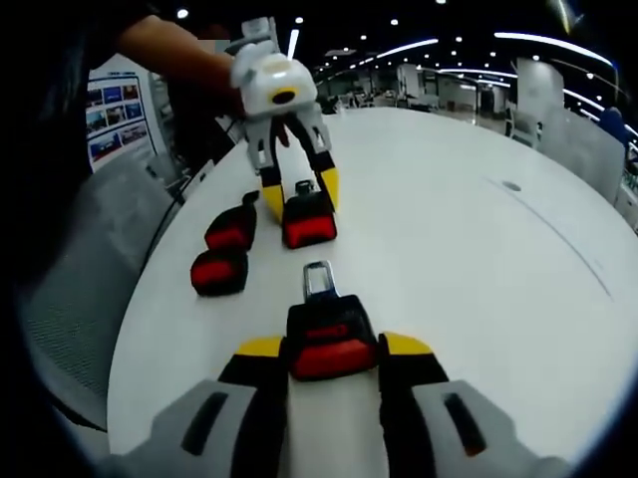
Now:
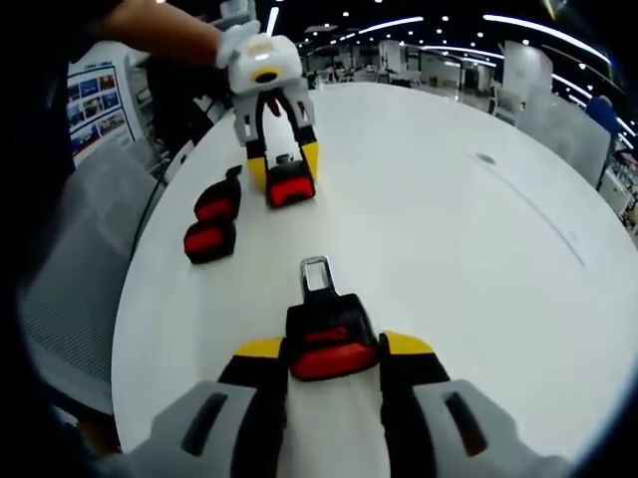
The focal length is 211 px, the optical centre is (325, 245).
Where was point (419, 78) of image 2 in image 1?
[437, 102]
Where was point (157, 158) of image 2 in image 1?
[177, 174]
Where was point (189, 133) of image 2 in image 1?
[210, 153]
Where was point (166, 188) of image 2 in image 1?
[182, 207]
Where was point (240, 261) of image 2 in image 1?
[251, 296]
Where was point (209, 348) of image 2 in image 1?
hidden
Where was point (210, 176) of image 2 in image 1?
[226, 200]
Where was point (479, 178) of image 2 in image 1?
[503, 208]
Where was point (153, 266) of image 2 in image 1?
[160, 289]
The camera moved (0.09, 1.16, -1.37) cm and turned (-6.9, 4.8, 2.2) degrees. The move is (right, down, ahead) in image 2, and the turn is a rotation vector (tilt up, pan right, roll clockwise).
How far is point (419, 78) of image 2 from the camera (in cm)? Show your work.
Match in image 1: (437, 102)
Lens distortion: too large to triangulate
Estimated depth ≈ 364.5 cm
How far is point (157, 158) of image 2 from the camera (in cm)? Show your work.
Match in image 1: (177, 174)
Lens distortion: too large to triangulate
Estimated depth ≈ 120.1 cm
